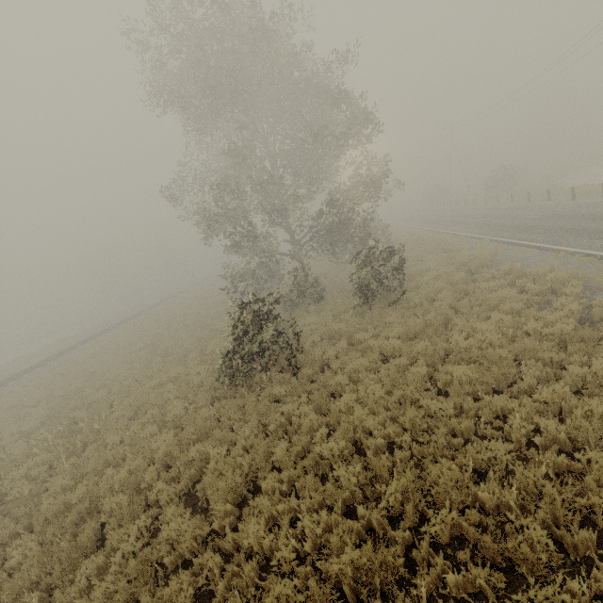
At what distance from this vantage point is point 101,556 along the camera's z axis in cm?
586

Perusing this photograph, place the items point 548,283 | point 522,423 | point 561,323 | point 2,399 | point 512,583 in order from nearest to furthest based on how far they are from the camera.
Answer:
1. point 512,583
2. point 522,423
3. point 561,323
4. point 548,283
5. point 2,399

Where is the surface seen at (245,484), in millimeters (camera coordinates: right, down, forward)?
(-1257, 4107, 6758)

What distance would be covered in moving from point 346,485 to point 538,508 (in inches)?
117

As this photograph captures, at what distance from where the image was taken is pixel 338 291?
1912cm

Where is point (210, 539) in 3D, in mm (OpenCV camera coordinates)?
(-1701, 4451, 5641)

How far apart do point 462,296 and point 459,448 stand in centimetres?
813

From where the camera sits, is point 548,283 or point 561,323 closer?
point 561,323

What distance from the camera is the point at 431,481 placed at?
5246 mm

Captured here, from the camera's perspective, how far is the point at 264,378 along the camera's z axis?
9.86 m

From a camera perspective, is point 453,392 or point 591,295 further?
point 591,295

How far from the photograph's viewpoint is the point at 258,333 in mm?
10109

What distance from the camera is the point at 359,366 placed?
922cm

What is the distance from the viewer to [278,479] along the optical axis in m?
6.45

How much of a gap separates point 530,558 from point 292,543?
3294 millimetres

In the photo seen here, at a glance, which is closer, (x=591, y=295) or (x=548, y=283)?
(x=591, y=295)

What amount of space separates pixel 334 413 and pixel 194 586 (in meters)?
4.17

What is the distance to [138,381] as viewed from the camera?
1484 cm

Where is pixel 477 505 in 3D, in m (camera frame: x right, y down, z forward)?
(2.76, 3.21, 4.74)

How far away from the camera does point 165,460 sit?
8.04 metres

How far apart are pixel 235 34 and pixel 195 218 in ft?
32.2

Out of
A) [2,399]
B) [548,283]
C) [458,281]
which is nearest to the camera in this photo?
[548,283]
